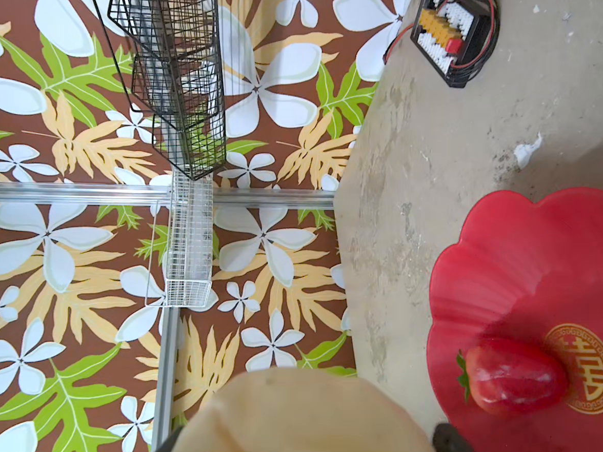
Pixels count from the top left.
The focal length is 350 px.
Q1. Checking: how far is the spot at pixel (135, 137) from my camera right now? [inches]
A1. ~29.7 in

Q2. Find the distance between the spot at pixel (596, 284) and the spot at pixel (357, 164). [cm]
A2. ~54.5 cm

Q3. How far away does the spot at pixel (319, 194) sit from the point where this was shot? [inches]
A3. ~38.3 in

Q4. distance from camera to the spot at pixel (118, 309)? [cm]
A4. ~76.7 cm

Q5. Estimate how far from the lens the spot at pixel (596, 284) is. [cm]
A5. ~23.5 cm

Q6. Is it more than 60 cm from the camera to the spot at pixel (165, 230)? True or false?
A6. true

